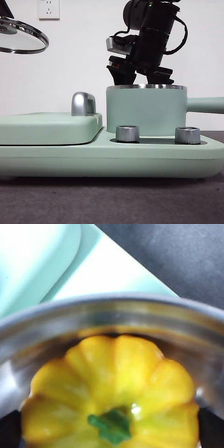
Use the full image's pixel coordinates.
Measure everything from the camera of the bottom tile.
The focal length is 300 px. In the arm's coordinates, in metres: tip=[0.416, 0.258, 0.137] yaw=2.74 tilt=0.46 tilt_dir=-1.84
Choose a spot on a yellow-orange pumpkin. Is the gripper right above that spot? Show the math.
Yellow-orange pumpkin: at (111, 422)
Spot straight below the gripper: (111, 419)
Gap right in the image ≈ 0.001 m
Gap up in the image ≈ 0.003 m
Image right, in the arm's axes = (cos(yaw), sin(yaw)) = (cos(2.74), sin(2.74)) = (-0.920, 0.391)
Image up, in the arm's axes = (-sin(yaw), cos(yaw)) = (-0.391, -0.920)
Move = gap right × image right + gap up × image up = 0.001 × (-0.920, 0.391) + 0.003 × (-0.391, -0.920) = (-0.002, -0.002) m
Target = tip + move = (0.416, 0.258) + (-0.002, -0.002) = (0.414, 0.256) m
Distance to move = √((-0.002)² + (-0.002)²) = 0.003 m
Lined up (within 0.02 m)? 0.003 < 0.02, so yes
